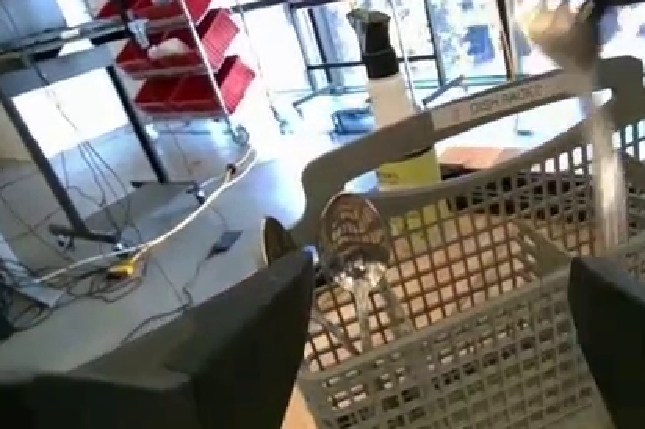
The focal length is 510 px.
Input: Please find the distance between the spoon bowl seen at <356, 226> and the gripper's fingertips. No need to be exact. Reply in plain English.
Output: 17 cm away.
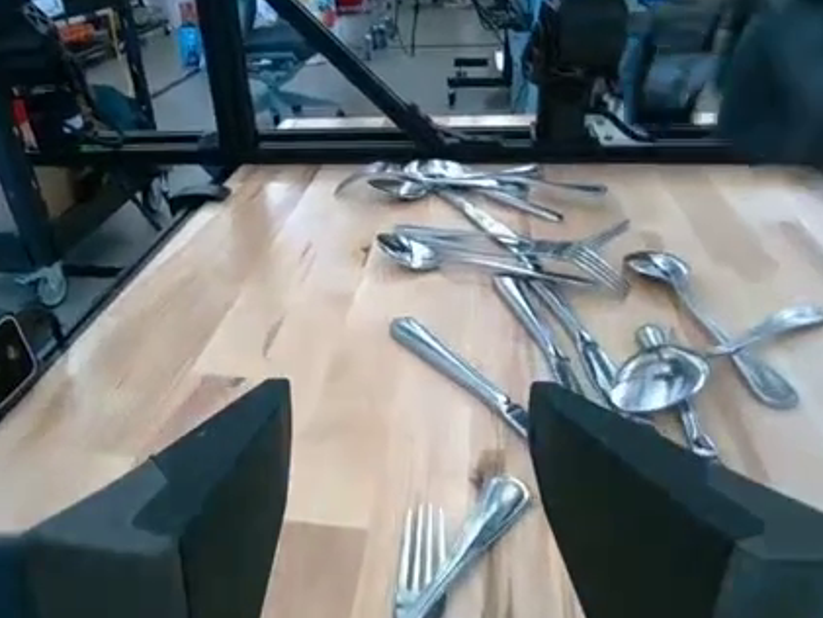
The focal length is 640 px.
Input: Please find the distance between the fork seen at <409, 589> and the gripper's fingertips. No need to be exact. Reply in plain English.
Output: 18 cm away.
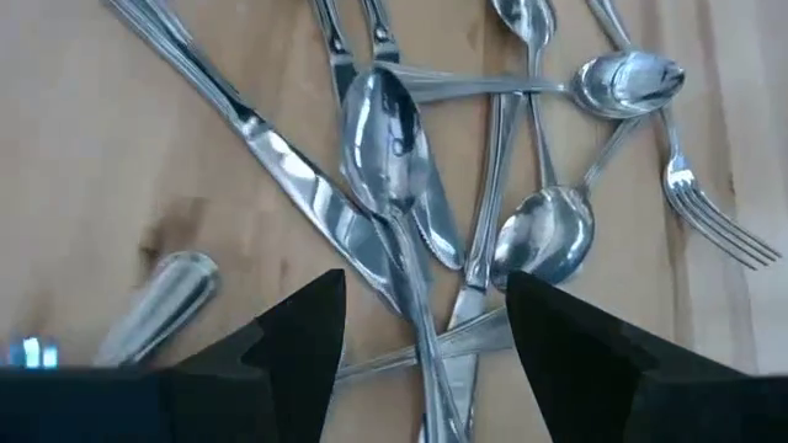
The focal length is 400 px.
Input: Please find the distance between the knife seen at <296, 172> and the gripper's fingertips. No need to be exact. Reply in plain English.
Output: 8 cm away.
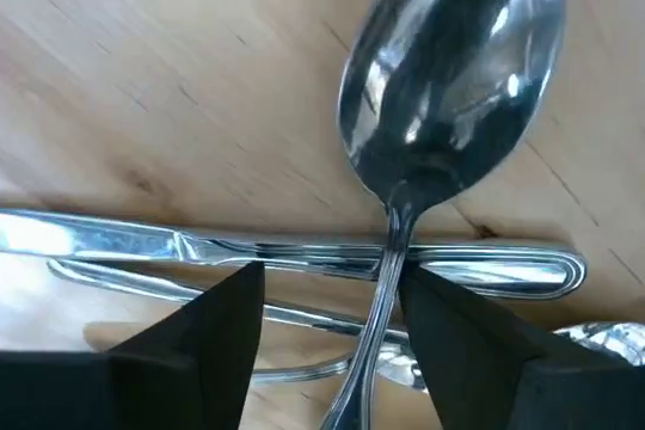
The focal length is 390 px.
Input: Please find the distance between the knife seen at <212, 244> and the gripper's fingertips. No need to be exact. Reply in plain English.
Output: 4 cm away.
